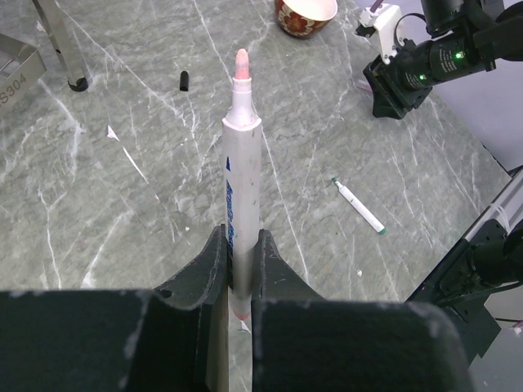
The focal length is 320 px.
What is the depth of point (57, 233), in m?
0.353
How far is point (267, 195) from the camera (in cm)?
45.0
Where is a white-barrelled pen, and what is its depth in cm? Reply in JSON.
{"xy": [371, 220], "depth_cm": 47.8}
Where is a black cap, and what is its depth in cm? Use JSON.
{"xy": [184, 77], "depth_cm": 47.9}
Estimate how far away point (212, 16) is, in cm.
55.2
